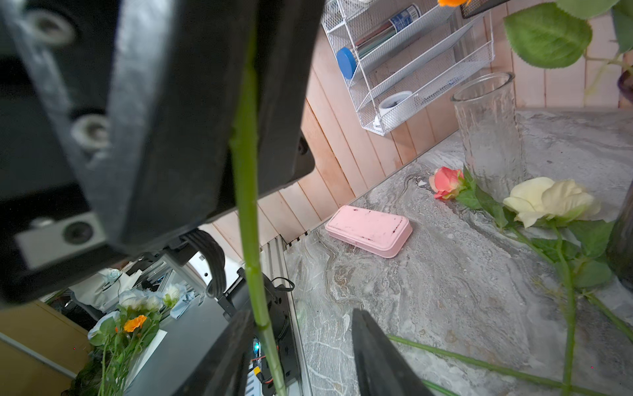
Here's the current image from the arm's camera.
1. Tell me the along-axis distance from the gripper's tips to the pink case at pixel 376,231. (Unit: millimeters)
326 millimeters.
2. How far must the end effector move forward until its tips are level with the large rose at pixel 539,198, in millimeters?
222 millimeters.
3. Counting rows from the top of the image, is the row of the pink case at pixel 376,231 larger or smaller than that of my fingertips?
Smaller.
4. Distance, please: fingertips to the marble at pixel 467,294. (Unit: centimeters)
33.9 centimeters.
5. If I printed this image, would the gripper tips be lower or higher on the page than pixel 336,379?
Higher.
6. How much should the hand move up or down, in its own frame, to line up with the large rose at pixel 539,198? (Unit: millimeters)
58 millimeters down.
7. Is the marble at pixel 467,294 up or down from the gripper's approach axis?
Down.
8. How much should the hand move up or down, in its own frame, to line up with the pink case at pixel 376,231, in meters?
0.186 meters down.
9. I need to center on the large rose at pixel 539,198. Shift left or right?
Right.
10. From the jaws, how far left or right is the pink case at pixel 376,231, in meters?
0.152 meters to the right.
